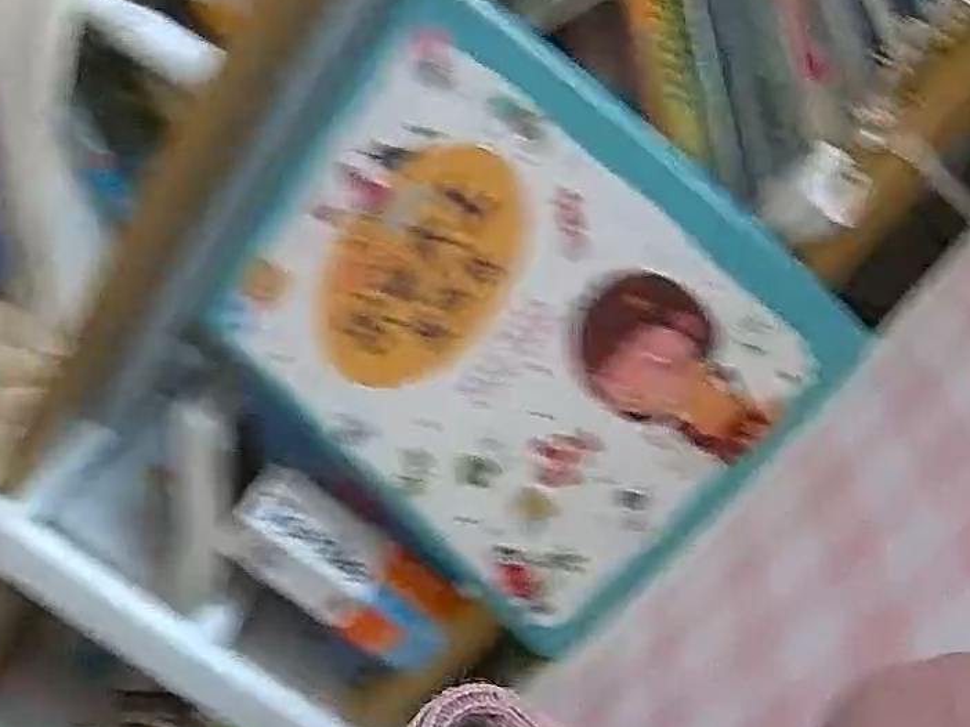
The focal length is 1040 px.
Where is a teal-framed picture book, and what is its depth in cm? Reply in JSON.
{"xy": [527, 342], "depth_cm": 51.4}
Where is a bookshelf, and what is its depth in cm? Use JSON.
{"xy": [195, 176], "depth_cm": 52.6}
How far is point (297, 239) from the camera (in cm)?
54.6
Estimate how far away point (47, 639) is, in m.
1.102
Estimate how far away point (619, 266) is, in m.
0.481
